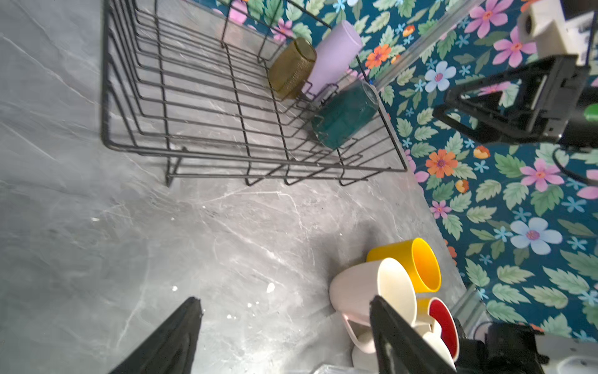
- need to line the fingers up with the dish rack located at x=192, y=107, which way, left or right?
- Left
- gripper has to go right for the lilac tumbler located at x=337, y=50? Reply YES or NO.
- YES
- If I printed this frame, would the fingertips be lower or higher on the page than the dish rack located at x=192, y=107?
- Lower
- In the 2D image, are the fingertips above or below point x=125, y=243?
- Below
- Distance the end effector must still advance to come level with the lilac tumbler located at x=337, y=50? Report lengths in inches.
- 15.6 inches
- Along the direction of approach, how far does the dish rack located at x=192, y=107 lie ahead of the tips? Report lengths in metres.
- 0.279 metres
